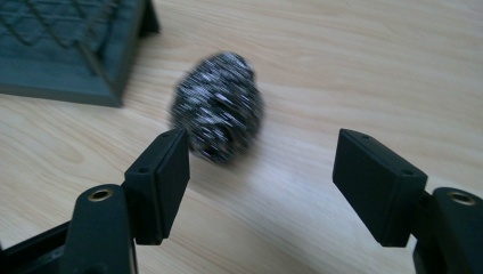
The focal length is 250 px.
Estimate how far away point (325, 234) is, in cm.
13.7
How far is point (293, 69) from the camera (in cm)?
20.4
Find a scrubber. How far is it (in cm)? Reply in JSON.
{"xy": [220, 114], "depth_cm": 13.0}
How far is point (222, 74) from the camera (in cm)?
14.1
